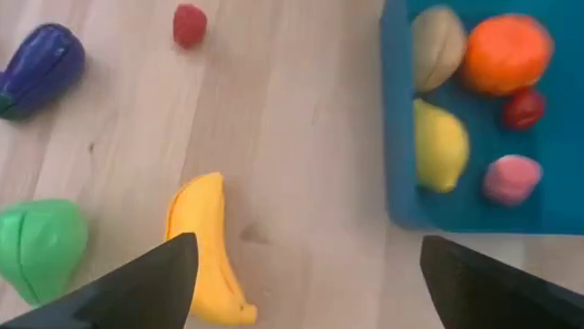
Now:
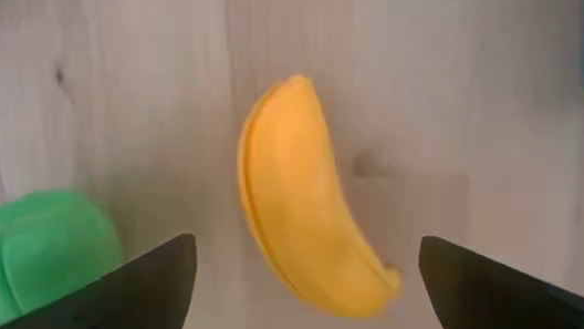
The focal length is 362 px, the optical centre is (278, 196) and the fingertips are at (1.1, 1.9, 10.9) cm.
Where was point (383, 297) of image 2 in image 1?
[243, 319]
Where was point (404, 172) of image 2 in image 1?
[274, 243]
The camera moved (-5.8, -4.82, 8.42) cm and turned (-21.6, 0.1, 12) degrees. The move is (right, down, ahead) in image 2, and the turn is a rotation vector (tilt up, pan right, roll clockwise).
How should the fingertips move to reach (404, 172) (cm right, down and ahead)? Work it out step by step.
Same point in image 1: (274, 243)
Lens distortion: small
Corrected for the turn = (274, 243) rotated by (21.6, -0.1, -12) degrees = (269, 105)
Shift in x = 269 - 404 = -135 px
Pixels from centre = 269 - 278 = -9 px
Depth = (focal length * move right - pixels from centre * move ahead) / shift = (362 * (-5.8) - (-9) * 8.42) / (-135) = (-2099.6 - (-75.78)) / (-135) = -2023.82 / (-135) = 15.0 cm
Right of the camera = (x - centre x) * depth / focal length = (404 - 278) * 15.0 / 362 = 5.2 cm
Down from the camera = (y - centre y) * depth / focal length = (172 - 196) * 15.0 / 362 = -1.0 cm
Offset = (right, down, depth) - fingertips = (5.2, -1.0, 15.0) - (1.1, 1.9, 10.9) = (4.1, -2.9, 4.1) cm
Would the fingertips close on that exact spot? no
